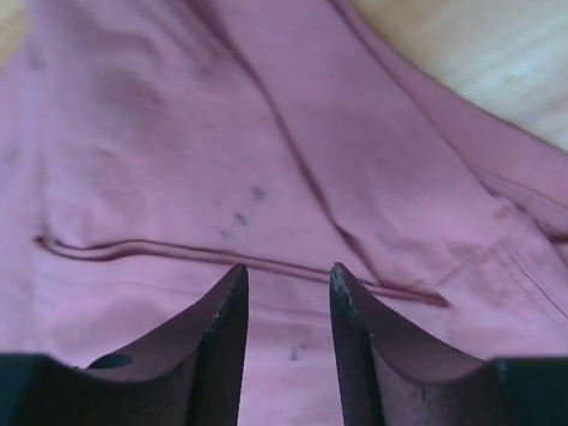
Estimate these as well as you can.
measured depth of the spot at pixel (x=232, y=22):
16.6cm
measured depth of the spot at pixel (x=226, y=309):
10.5cm
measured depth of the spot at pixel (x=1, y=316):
26.6cm
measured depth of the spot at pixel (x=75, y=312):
25.1cm
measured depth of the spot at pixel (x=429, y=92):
16.0cm
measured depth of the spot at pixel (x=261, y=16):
16.3cm
